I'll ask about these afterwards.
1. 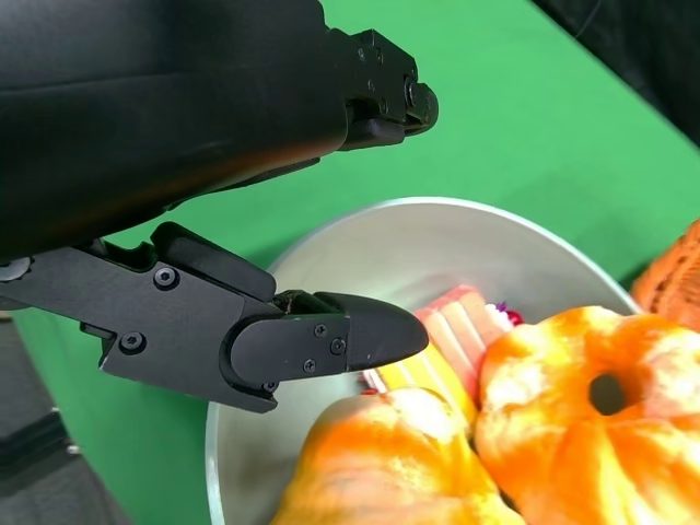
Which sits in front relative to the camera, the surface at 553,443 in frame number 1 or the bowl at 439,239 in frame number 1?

surface at 553,443 in frame number 1

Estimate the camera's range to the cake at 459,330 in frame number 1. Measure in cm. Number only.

23.4

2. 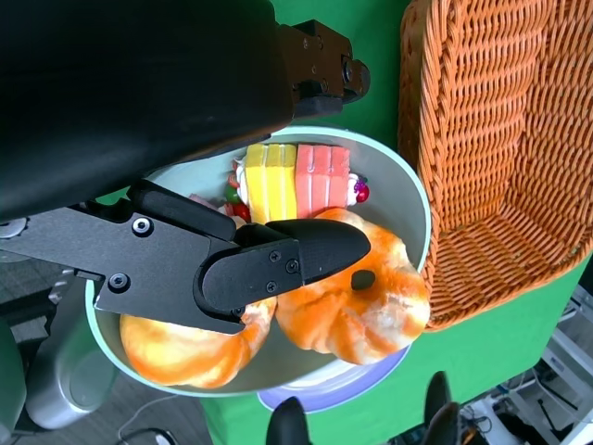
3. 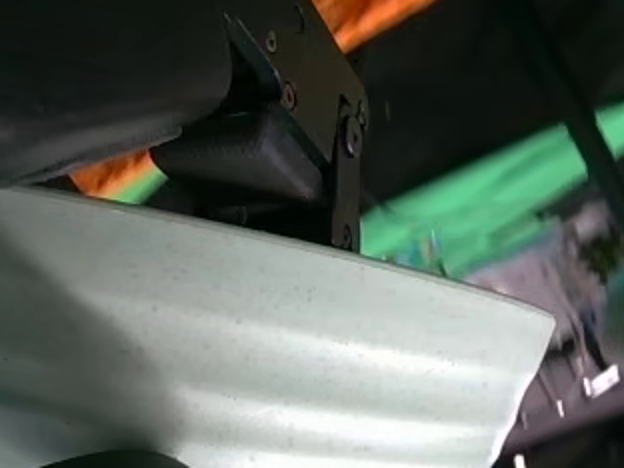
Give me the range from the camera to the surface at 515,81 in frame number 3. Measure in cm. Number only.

77.2

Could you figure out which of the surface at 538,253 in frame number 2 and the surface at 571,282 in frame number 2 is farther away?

surface at 571,282 in frame number 2

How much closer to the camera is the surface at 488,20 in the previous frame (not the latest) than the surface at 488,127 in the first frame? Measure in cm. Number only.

13.4

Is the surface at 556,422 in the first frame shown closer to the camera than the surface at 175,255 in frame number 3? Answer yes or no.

no

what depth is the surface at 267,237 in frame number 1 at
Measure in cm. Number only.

28.4

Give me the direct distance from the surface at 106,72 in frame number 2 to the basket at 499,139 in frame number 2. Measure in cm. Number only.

34.2

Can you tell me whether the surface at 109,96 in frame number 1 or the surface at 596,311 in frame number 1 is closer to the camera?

surface at 109,96 in frame number 1

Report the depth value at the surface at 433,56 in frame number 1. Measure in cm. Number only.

42.2

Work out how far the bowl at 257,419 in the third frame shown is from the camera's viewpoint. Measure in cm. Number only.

10.8

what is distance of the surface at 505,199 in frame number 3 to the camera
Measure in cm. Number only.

99.7

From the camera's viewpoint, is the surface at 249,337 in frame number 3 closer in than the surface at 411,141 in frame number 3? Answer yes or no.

yes

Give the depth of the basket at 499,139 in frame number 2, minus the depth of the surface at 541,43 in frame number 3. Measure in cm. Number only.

-41.1

